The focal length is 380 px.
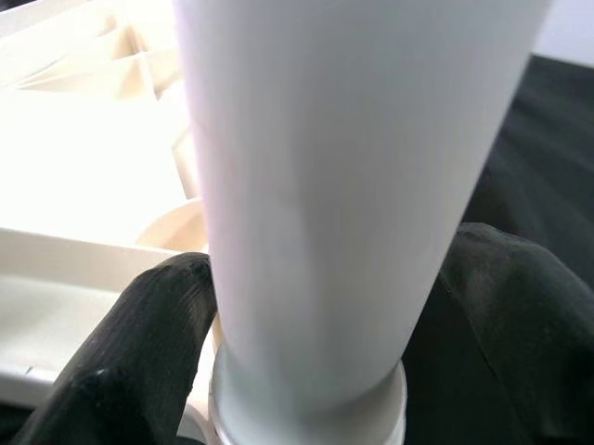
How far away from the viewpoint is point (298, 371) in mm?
67

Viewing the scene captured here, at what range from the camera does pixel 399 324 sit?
0.223 ft

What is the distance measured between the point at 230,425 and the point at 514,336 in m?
0.06

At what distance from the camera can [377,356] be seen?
0.227ft

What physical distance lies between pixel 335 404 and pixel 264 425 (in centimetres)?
1.7

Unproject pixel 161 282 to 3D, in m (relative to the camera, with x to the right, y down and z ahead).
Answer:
(-0.026, 0.012, 0.072)

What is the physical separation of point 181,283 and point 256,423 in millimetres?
34

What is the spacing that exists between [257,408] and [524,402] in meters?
0.05

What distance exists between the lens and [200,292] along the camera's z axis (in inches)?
3.01

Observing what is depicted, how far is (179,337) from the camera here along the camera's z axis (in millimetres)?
66

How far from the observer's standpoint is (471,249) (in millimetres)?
80

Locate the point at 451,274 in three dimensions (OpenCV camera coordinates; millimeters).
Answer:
(36, 13, 87)

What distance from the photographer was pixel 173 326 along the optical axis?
0.215 ft

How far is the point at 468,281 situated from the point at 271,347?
1.75 inches

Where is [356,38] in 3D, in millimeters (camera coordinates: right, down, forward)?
(7, -20, 43)

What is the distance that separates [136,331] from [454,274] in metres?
0.07

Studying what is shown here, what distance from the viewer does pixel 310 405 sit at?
7.2 centimetres

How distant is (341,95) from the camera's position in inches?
1.83
